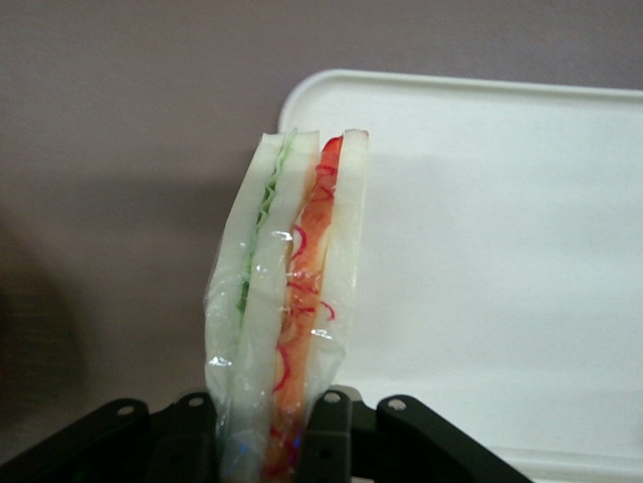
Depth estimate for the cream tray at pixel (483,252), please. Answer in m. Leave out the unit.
0.252

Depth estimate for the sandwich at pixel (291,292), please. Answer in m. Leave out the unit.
0.139

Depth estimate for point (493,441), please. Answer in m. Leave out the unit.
0.287

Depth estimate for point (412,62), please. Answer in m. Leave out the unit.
0.228

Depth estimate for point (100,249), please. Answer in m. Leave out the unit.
0.264

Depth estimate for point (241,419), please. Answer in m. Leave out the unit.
0.119

